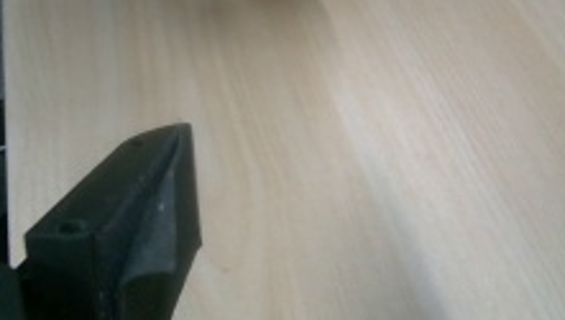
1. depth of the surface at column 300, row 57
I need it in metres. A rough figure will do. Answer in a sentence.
It's 0.20 m away.
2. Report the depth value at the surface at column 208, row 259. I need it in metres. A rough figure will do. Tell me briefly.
Around 0.17 m.
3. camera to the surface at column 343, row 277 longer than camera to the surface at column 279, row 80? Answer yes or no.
no
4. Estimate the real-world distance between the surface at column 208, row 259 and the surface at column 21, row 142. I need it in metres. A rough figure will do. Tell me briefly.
0.08 m or so.
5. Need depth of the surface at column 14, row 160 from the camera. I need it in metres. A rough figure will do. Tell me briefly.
Looks like 0.19 m.
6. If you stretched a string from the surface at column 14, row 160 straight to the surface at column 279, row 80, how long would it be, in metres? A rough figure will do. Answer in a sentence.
That's roughly 0.09 m.
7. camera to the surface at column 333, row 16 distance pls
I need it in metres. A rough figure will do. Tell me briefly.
Somewhere near 0.21 m.
